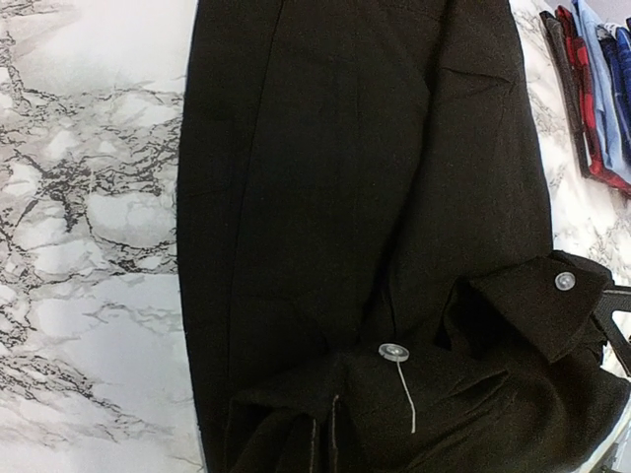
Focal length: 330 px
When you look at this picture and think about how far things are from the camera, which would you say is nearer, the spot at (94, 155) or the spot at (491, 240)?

Should be the spot at (94, 155).

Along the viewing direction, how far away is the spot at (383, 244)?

Looks like 0.154m.

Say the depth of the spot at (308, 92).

Roughly 0.142m.

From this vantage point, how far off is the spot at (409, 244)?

The camera is 0.152m from the spot at (409, 244).

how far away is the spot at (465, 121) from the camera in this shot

About 0.170m from the camera.

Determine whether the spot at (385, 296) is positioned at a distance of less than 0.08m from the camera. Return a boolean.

false

